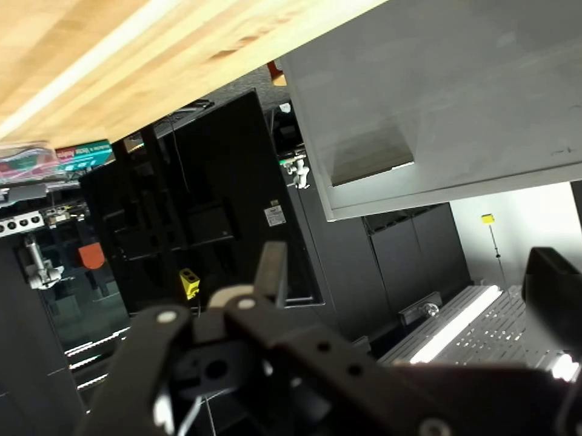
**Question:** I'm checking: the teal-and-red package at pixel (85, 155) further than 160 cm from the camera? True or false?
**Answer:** false

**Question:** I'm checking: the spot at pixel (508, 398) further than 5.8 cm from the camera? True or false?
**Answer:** true

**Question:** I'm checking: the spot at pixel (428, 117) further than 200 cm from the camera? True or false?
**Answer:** false

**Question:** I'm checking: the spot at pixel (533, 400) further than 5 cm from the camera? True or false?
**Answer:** true

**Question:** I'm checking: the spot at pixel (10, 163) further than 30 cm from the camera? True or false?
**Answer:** true

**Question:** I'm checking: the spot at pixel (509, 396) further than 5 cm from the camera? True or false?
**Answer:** true

